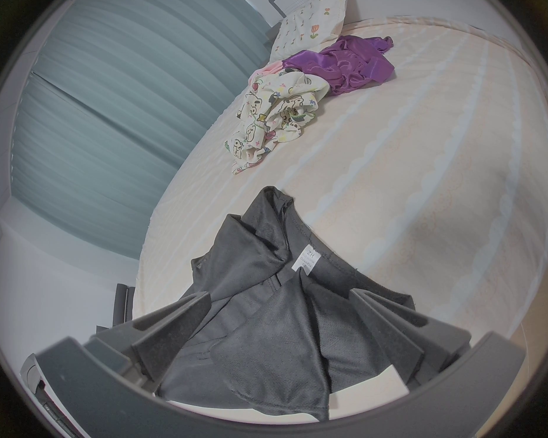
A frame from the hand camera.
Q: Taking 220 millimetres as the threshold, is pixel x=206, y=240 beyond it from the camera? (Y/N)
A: Y
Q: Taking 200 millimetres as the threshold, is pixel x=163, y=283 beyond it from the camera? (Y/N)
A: Y
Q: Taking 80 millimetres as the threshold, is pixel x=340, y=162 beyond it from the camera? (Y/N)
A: Y
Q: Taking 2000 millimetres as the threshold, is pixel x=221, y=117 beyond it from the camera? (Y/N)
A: N
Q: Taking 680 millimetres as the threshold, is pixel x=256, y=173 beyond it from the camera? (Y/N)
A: N
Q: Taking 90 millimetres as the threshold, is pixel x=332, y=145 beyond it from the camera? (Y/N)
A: Y
